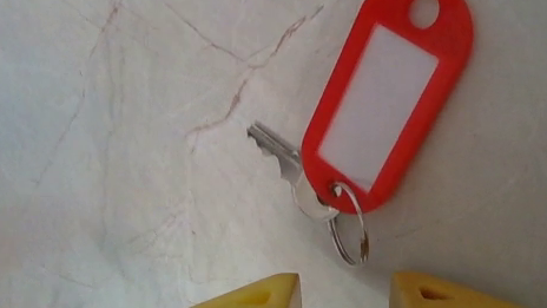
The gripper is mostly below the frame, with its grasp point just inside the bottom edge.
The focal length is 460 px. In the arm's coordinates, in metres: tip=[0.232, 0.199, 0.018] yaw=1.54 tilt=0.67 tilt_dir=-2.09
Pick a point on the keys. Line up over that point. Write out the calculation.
Keys: at (389, 104)
Spot straight below the gripper: (365, 281)
Error right in the image ≈ 0.007 m
Error up in the image ≈ 0.038 m
Image right, in the arm's axes = (cos(yaw), sin(yaw)) = (cos(1.54), sin(1.54)) = (0.031, 1.000)
Image up, in the arm's axes = (-sin(yaw), cos(yaw)) = (-1.000, 0.031)
Move = error right · image right + error up · image up = 0.007 · (0.031, 1.000) + 0.038 · (-1.000, 0.031) = (-0.038, 0.008) m
New position = tip + move = (0.232, 0.199) + (-0.038, 0.008) = (0.194, 0.207) m
Distance to move = √((-0.038)² + 0.008²) = 0.039 m
Already lined up (within 0.02 m)? 0.039 ≥ 0.02, so no
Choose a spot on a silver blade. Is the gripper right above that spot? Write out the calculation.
Silver blade: at (276, 154)
Spot straight below the gripper: (365, 281)
Error right in the image ≈ -0.024 m
Error up in the image ≈ 0.025 m
Image right, in the arm's axes = (cos(yaw), sin(yaw)) = (cos(1.54), sin(1.54)) = (0.031, 1.000)
Image up, in the arm's axes = (-sin(yaw), cos(yaw)) = (-1.000, 0.031)
Move = error right · image right + error up · image up = -0.024 · (0.031, 1.000) + 0.025 · (-1.000, 0.031) = (-0.026, -0.023) m
New position = tip + move = (0.232, 0.199) + (-0.026, -0.023) = (0.206, 0.176) m
Distance to move = √((-0.026)² + (-0.023)²) = 0.035 m
Lined up (within 0.02 m)? 0.035 ≥ 0.02, so no
